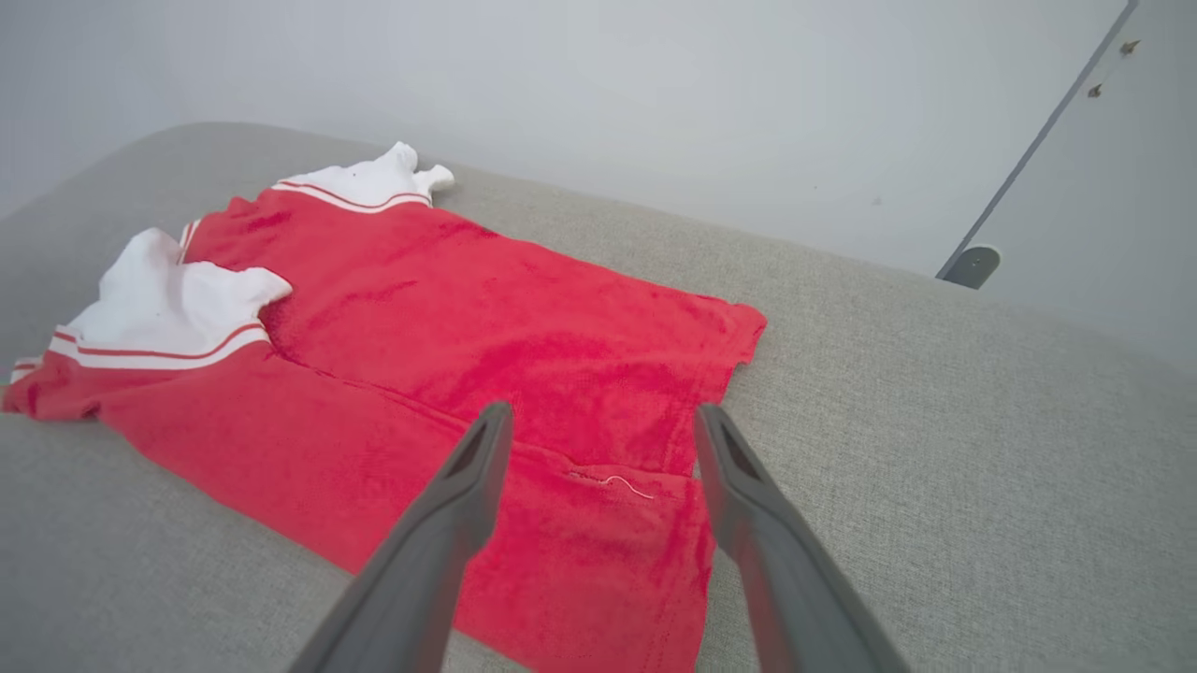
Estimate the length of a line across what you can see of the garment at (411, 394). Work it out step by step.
Real size ≈ 23.6 cm
Endpoints: (333, 561), (488, 231)
Size in pixels = √((488 − 333)² + (561 − 231)²) = 365 px
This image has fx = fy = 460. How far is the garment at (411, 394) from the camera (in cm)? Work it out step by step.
Depth = focal length × real size ÷ size in pixels = 460 × 23.6 ÷ 365 = 29.7 cm
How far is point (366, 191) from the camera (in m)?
0.40
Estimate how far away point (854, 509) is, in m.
0.24
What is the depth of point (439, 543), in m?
0.07
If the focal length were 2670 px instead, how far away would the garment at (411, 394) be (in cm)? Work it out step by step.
Depth = focal length × real size ÷ size in pixels = 2670 × 23.6 ÷ 365 = 172.6 cm
